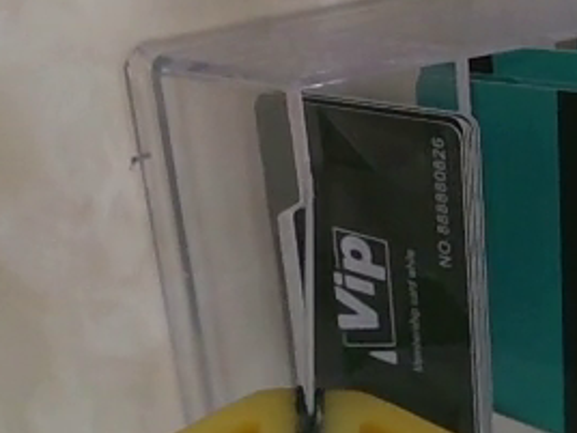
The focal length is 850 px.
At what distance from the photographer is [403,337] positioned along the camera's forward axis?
18.2 centimetres

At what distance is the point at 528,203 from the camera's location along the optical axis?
0.18 metres

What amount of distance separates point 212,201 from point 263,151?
0.02 m

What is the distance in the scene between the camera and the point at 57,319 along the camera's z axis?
0.19m

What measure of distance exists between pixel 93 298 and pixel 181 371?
31mm

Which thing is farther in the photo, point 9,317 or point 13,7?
point 9,317

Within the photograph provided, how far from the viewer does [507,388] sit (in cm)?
20.0

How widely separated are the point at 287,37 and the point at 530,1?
0.206ft

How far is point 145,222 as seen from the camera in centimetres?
19.4

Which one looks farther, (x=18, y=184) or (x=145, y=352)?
(x=145, y=352)

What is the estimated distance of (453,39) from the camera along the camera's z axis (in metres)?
0.17

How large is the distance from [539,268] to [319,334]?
5.1 centimetres

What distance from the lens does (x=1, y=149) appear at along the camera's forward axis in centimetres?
17.5

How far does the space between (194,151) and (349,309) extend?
0.05 meters

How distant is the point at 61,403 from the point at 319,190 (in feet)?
0.26

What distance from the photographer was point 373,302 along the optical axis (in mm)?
183

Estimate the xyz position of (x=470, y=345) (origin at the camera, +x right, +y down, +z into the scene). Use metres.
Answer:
(0.037, 0.026, 0.174)

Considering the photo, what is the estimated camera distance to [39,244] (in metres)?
0.18

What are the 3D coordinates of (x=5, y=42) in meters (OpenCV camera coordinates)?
(-0.057, -0.035, 0.168)

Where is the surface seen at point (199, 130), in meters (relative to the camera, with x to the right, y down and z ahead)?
(-0.020, -0.020, 0.192)
